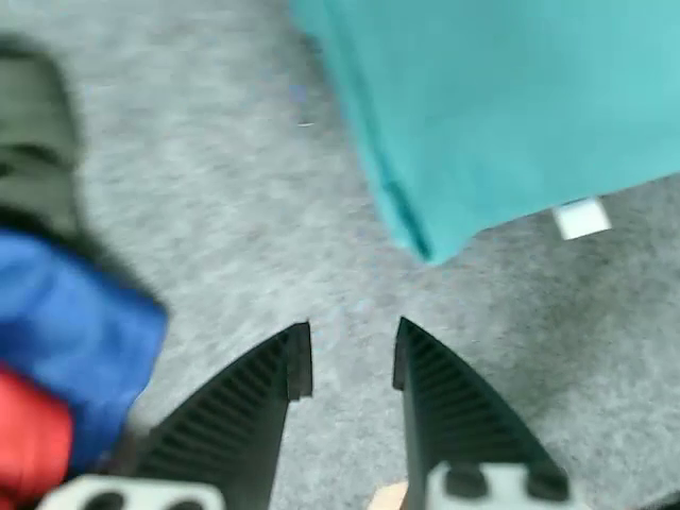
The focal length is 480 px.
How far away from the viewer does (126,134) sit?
0.600 feet

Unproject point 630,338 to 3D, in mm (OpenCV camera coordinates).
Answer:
(136, 38, 224)

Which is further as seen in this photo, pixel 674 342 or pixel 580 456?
pixel 580 456

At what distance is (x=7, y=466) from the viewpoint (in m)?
0.188

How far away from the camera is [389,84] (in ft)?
0.574

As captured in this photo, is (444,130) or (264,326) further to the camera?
(264,326)

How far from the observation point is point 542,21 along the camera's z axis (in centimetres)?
16.9

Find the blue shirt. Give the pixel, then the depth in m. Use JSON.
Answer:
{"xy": [75, 330], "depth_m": 0.190}

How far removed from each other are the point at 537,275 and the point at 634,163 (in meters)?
0.058

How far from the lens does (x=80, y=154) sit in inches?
7.19

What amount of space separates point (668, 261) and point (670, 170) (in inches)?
1.77

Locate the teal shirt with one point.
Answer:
(500, 106)

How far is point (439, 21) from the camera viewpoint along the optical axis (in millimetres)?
167

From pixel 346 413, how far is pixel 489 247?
0.107m

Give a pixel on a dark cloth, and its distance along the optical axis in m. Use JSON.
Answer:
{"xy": [38, 139], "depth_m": 0.169}

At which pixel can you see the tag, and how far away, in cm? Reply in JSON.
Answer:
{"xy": [581, 218], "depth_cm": 19.8}

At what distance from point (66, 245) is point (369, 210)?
4.82 inches

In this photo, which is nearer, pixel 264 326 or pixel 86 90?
pixel 86 90

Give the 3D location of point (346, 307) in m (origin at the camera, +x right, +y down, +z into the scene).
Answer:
(0.004, 0.023, 0.215)

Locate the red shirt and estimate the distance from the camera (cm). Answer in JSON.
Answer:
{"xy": [27, 447], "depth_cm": 18.7}

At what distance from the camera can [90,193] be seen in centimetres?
19.2

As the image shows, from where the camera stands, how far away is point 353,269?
0.683 feet
